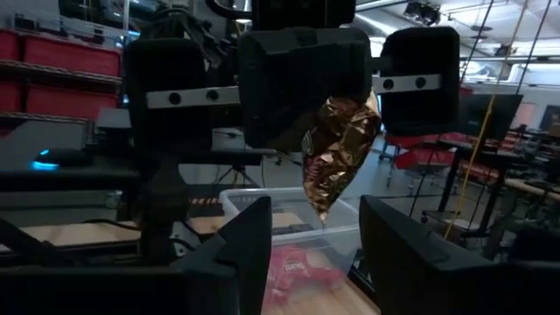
### Not the length, the width: how wide is the red bin at (x=51, y=101)? Answer in centimetres. Round it.
19 cm

### What's the distance between the red bin at (x=51, y=101) and the small gold foil-wrapped candy at (x=337, y=143)? Answer in centimetres. Round it.
264 cm

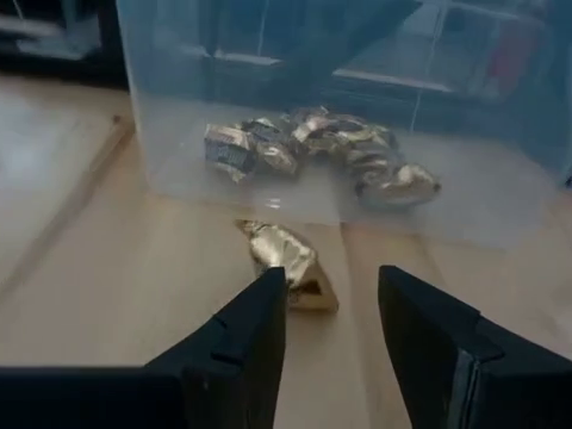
### Not the length, the width: how wide is the small gold foil-wrapped candy at (x=230, y=153)? Answer in centimetres. Round it.
3 cm

